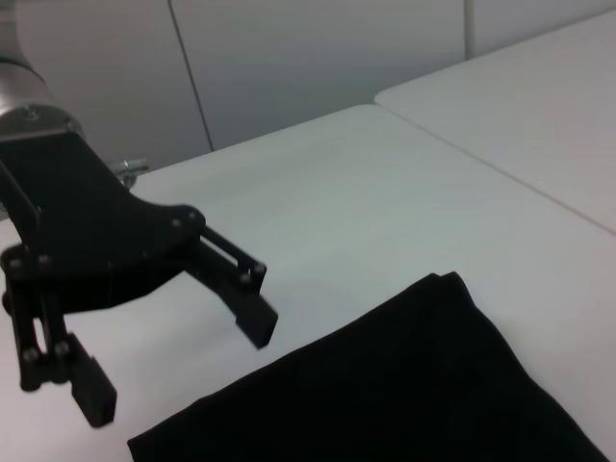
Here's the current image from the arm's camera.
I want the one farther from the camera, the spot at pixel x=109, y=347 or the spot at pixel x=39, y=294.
spot at pixel x=109, y=347

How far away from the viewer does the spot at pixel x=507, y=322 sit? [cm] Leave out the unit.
40.0

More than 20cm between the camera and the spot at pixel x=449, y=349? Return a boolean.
true

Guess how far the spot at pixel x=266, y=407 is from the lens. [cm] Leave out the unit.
36.5

